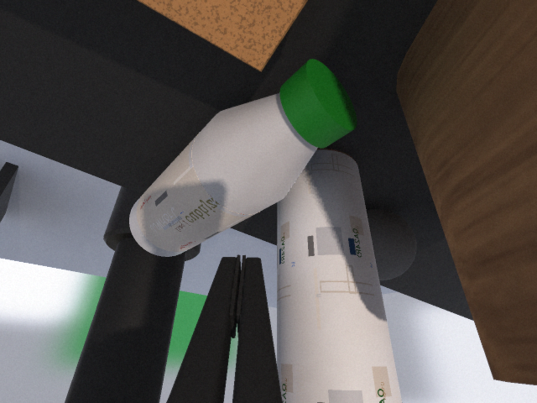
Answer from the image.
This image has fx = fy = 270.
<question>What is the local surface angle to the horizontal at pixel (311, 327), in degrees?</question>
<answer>90 deg</answer>
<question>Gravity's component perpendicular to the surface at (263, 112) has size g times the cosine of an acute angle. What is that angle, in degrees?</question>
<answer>81 deg</answer>
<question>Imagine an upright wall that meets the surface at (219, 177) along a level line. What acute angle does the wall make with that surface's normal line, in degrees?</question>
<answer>39 deg</answer>
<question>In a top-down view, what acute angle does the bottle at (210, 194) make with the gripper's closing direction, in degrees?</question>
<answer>50 deg</answer>
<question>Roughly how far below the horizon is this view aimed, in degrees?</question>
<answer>30 deg</answer>
